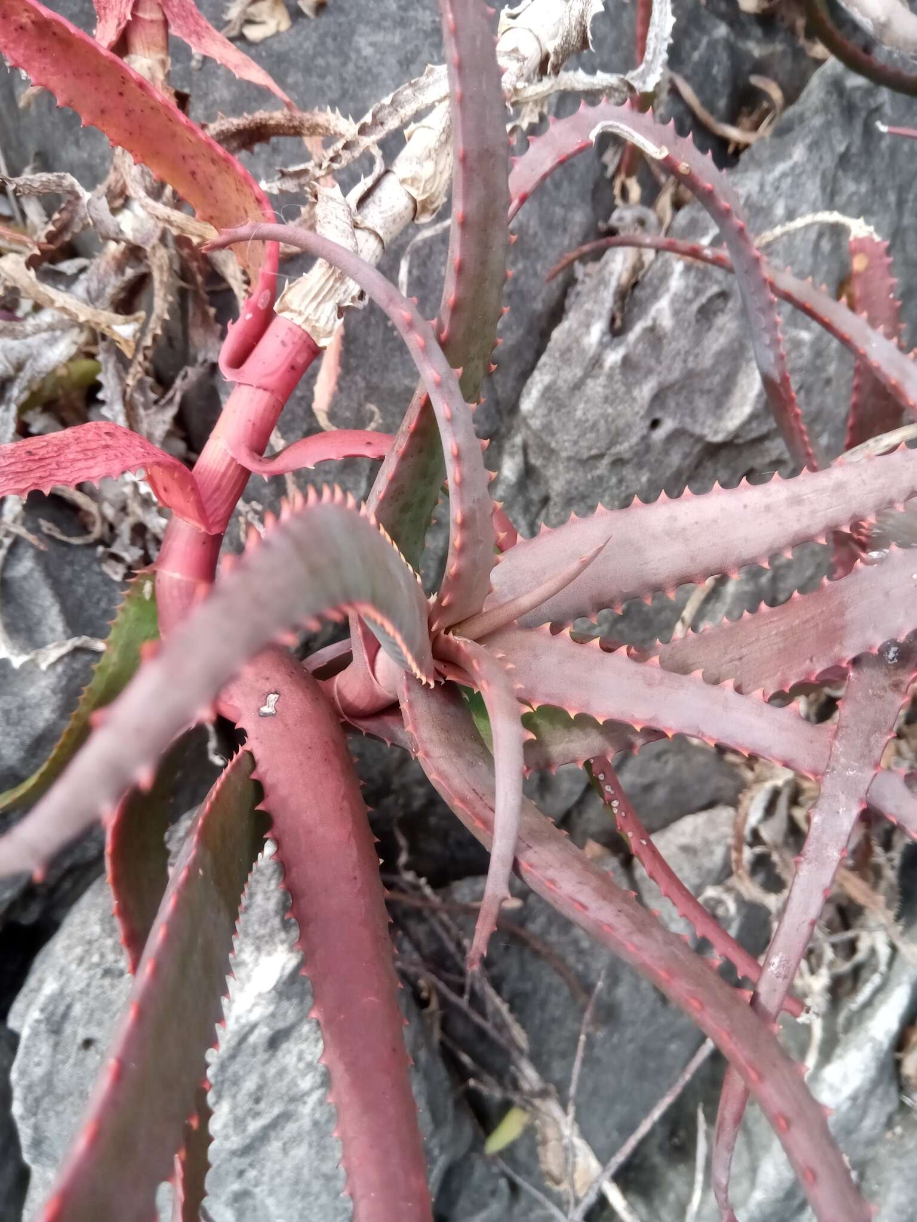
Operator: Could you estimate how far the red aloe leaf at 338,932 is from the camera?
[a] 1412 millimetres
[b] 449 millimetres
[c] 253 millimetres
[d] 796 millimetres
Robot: [c]
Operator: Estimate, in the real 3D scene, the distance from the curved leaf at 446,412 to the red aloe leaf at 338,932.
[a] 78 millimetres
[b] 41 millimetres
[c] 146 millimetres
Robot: [c]
